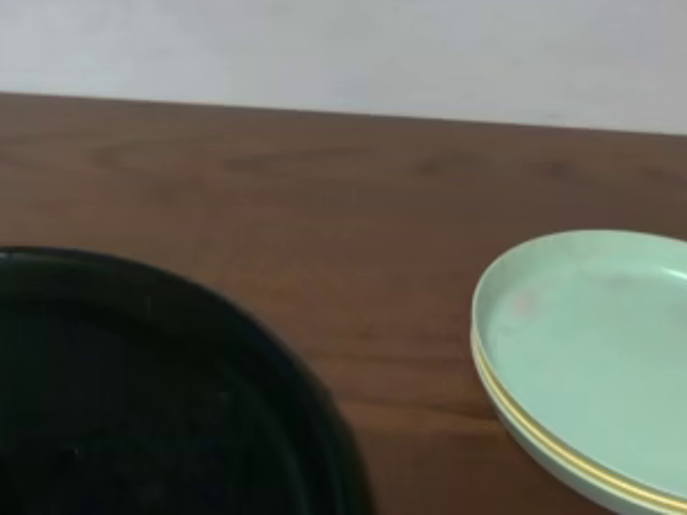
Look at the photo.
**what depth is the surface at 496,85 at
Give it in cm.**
about 59 cm

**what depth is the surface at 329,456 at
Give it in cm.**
about 30 cm

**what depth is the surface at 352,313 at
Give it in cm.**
about 39 cm

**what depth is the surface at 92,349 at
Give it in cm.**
about 36 cm

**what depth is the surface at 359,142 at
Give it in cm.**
about 56 cm

